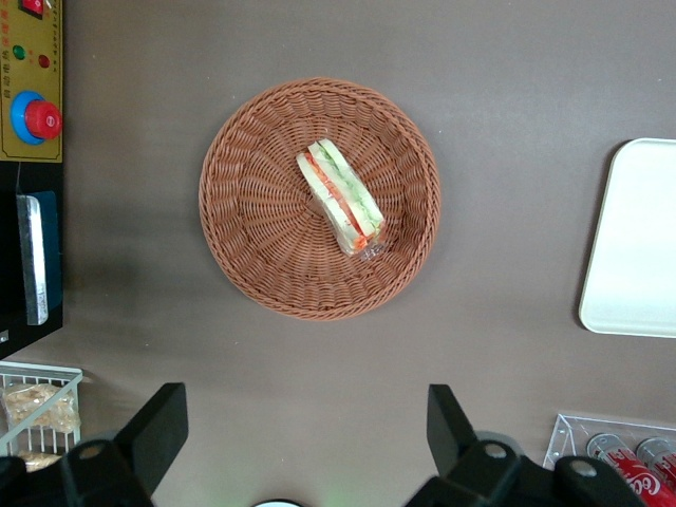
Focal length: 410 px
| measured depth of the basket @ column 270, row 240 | 0.553 metres |
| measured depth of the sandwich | 0.442 metres |
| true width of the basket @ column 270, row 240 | 0.293 metres |
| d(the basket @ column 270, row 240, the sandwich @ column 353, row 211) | 0.157 metres |
